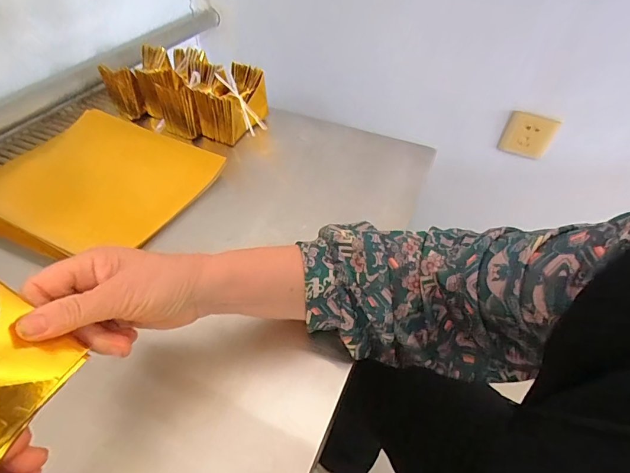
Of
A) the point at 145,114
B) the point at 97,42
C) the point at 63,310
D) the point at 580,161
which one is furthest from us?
the point at 580,161

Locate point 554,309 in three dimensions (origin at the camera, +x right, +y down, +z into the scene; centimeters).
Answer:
(15.7, 4.8, 25.5)

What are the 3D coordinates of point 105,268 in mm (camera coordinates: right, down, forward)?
(-149, 23, 276)

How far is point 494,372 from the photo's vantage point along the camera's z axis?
35.7cm

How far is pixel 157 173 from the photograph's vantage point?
542 mm

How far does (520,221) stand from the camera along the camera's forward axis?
852 millimetres

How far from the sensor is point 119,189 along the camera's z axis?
0.55 metres

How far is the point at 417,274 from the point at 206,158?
328 millimetres

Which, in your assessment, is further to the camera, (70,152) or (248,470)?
(248,470)

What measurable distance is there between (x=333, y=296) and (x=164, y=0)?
30.87 inches

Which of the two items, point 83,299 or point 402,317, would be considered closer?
point 83,299

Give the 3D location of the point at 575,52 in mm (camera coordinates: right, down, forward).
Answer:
(392, -276, 587)

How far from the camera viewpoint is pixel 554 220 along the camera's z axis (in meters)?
0.83

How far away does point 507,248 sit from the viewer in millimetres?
293

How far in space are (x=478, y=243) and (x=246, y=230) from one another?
257 millimetres

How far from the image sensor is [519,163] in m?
0.80

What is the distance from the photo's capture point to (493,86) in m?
0.66

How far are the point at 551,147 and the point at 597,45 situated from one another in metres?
0.23

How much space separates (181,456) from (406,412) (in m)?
0.34

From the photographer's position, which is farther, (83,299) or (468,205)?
(468,205)

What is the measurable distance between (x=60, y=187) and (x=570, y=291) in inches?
23.60

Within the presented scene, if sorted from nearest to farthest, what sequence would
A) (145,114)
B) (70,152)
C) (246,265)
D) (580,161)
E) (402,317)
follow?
(246,265) < (402,317) < (70,152) < (145,114) < (580,161)

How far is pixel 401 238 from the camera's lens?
0.35 metres
